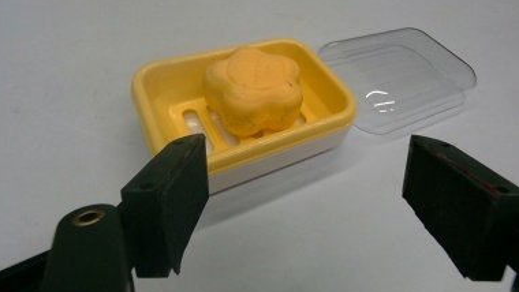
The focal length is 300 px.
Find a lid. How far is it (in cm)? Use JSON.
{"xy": [398, 75], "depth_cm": 28.0}
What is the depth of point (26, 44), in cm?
24.1
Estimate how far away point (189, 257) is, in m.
0.154
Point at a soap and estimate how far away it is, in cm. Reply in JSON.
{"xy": [254, 90], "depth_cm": 17.3}
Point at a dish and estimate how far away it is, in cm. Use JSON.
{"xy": [189, 89], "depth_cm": 20.9}
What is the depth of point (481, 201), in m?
0.067
